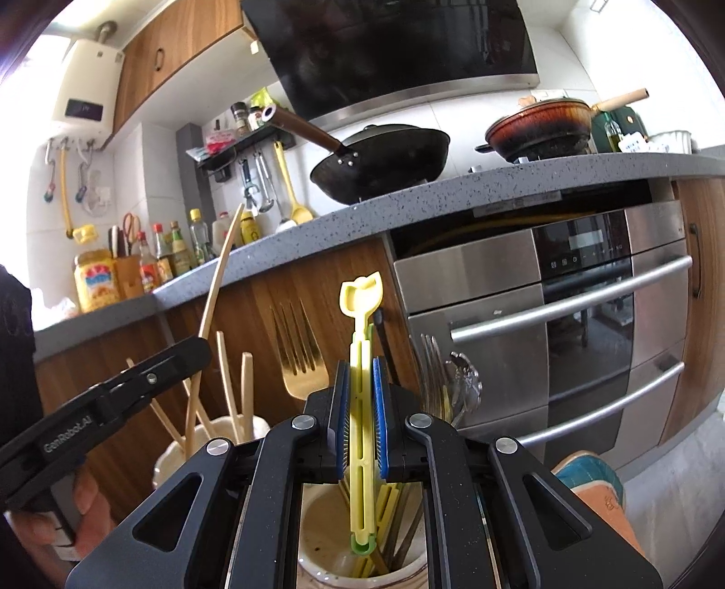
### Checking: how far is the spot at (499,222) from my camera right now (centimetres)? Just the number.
37.8

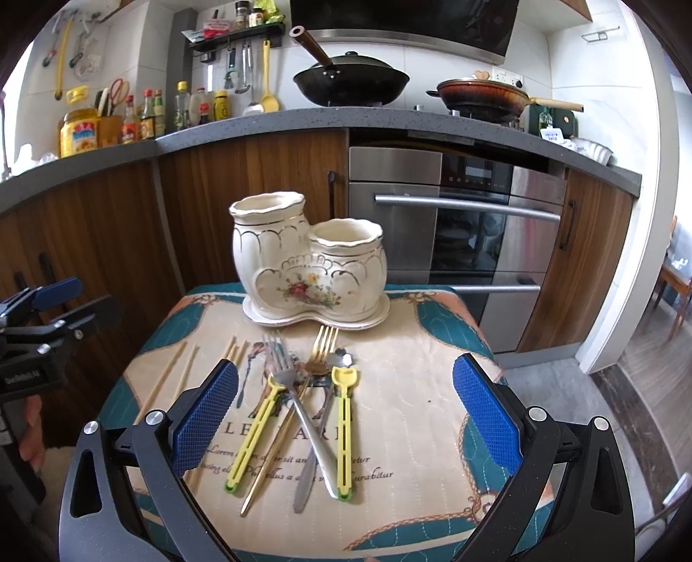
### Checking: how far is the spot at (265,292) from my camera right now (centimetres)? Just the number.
27.9

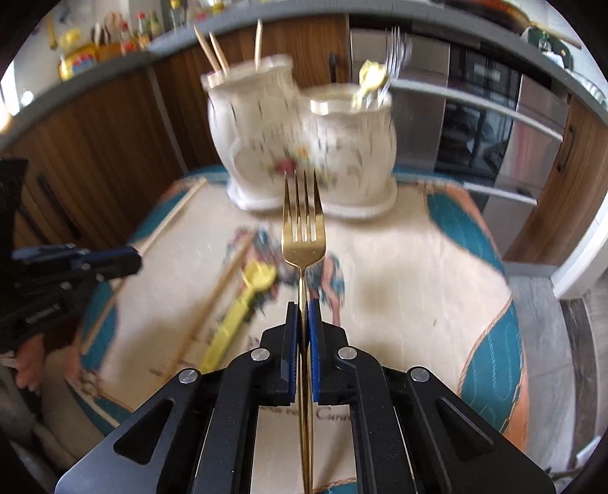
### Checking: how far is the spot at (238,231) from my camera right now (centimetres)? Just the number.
23.6

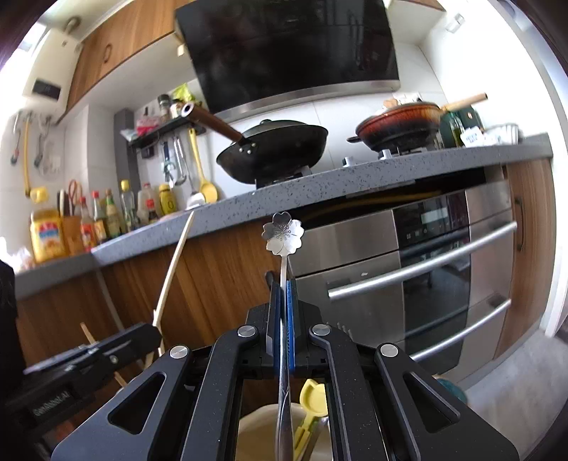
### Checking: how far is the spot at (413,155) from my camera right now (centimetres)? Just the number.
30.6

